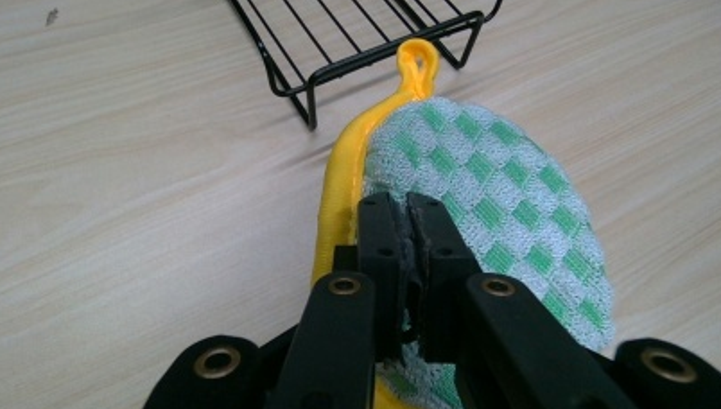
Q1. Identify the one closer to the camera: pixel (336, 323) or the pot holder at (485, 198). Format: JSON
A1. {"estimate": "pixel (336, 323)"}

Q2. Need to know the nearer one: pixel (420, 384) or pixel (418, 158). Format: JSON
A2. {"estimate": "pixel (420, 384)"}

Q3. Distance of pixel (366, 54) from the lens, in centimetres? Format: JSON
A3. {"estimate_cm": 19.3}

